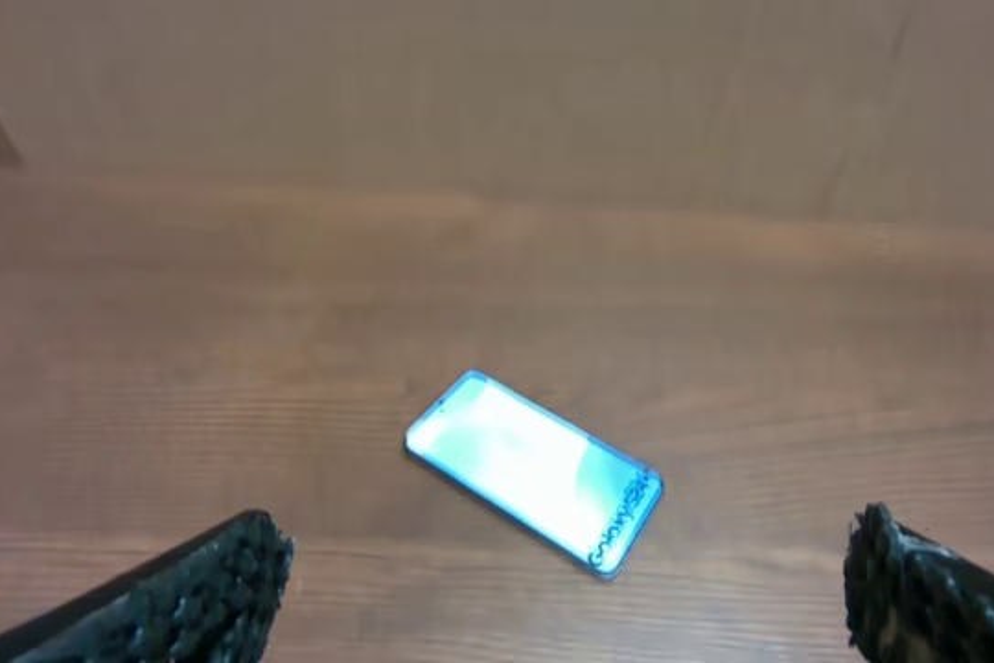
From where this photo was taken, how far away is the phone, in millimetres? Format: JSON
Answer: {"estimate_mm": 370}
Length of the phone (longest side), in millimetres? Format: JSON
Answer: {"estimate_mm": 157}
